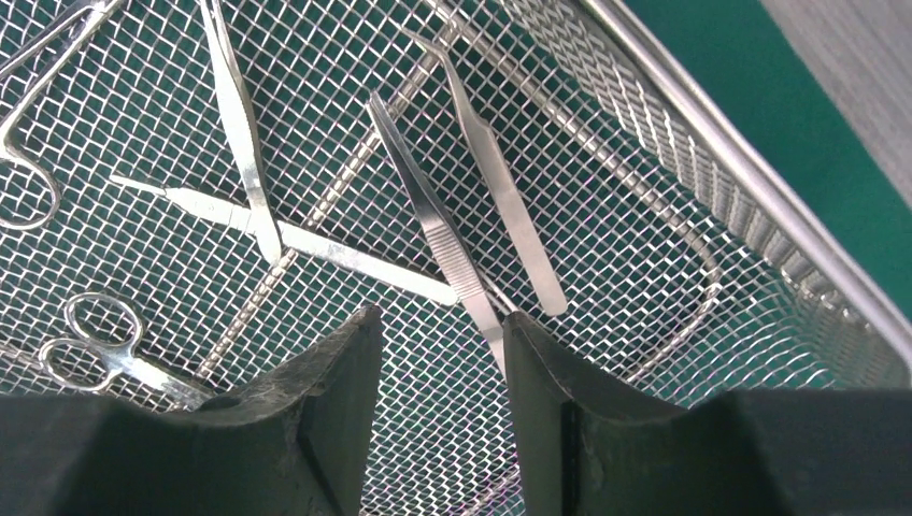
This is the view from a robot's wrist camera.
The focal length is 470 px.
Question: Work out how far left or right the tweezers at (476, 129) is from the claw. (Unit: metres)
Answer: 0.011m right

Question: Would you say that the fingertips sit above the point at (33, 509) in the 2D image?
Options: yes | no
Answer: yes

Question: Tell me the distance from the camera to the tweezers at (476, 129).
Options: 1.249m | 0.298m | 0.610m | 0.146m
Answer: 0.146m

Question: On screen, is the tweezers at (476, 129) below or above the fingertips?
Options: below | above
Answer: above

